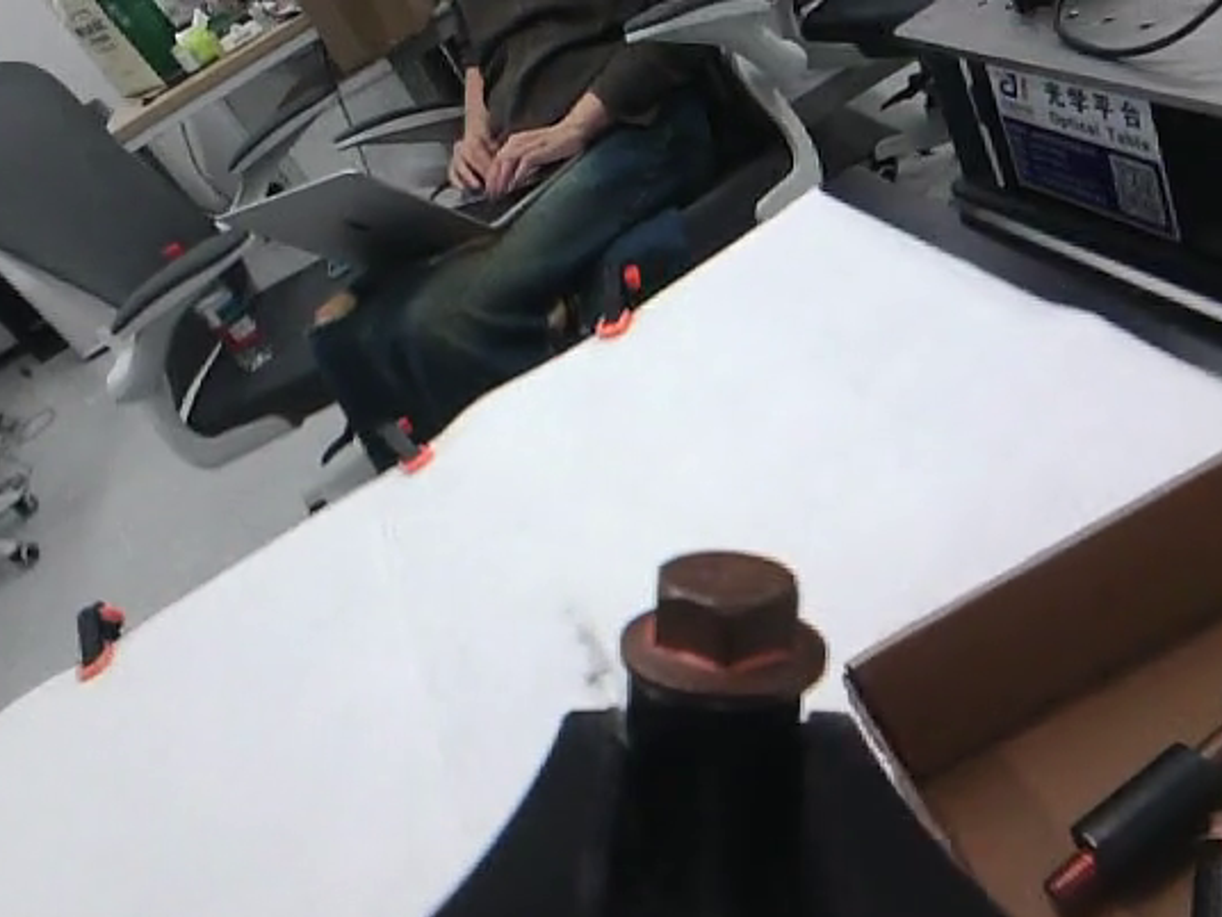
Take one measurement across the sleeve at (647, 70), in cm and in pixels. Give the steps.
True span: about 8.6 cm
Opposite edges: (626, 45), (667, 94)
Apparent span = sqrt((667 - 626)^2 + (94 - 45)^2) = 64 px
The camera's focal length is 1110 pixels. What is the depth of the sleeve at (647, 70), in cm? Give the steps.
Distance = focal length * true span / apparent span = 1110 * 8.6 / 64 = 149.2 cm
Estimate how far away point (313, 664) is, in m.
0.502
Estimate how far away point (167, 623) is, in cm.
59.7
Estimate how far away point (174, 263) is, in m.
1.657
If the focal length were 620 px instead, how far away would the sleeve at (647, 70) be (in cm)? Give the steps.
Distance = focal length * true span / apparent span = 620 * 8.6 / 64 = 83.3 cm
